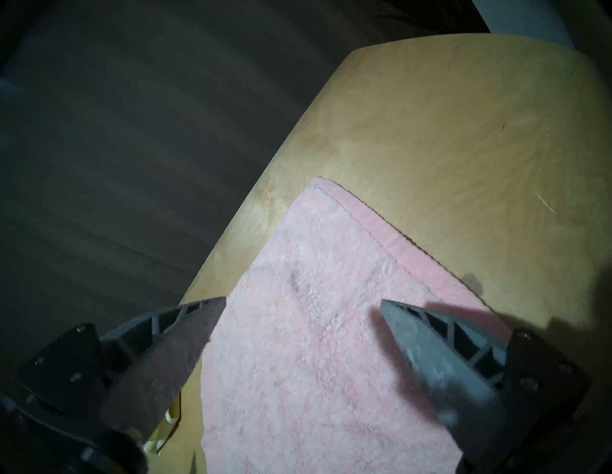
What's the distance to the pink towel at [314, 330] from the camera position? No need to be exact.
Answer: 197 mm.
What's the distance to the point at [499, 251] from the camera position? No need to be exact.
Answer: 120 mm.
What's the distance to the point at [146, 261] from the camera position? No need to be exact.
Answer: 1123 mm.
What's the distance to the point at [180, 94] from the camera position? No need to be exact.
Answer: 795 mm.
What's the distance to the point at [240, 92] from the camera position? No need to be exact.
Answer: 847 mm.
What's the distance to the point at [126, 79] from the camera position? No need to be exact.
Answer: 703 mm.
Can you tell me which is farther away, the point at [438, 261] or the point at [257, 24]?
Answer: The point at [257, 24] is farther.
